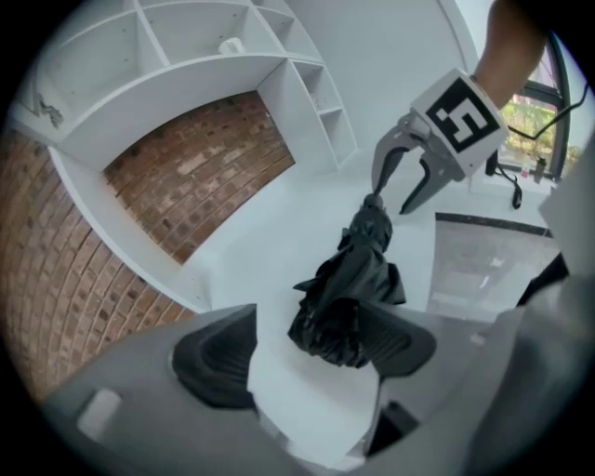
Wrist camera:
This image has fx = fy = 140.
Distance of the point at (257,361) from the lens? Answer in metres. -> around 0.193 m
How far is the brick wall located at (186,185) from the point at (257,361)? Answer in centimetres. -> around 64.6 cm
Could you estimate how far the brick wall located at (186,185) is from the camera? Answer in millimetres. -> around 462 mm
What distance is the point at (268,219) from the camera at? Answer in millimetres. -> around 534 mm
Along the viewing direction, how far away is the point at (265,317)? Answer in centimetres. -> around 25.6 cm
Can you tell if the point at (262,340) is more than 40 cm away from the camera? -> no
